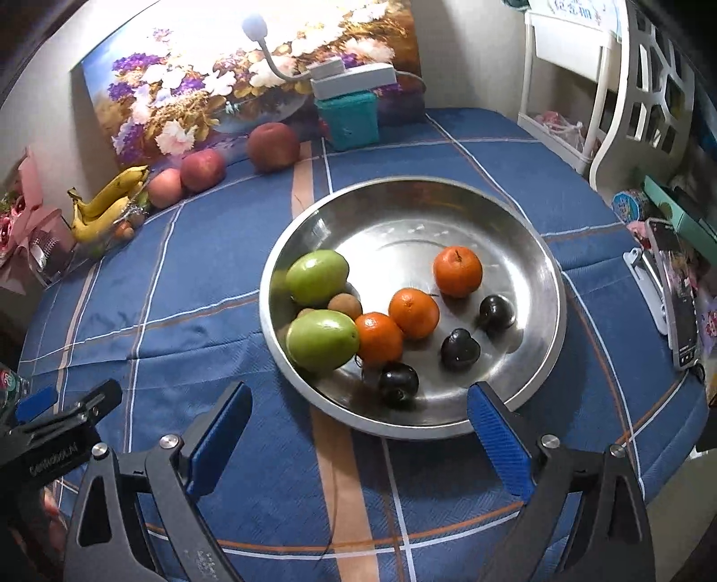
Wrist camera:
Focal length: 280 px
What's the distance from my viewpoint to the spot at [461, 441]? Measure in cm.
The spot at [461, 441] sits about 15.3 cm away.
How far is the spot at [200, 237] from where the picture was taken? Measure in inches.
Looks like 11.7 in.
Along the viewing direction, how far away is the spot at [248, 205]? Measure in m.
Looks like 0.310 m.
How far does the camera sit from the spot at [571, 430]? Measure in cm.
Looks like 13.9 cm.
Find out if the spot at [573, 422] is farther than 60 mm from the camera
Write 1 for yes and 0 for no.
1
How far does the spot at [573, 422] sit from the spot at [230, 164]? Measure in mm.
About 572 mm apart.
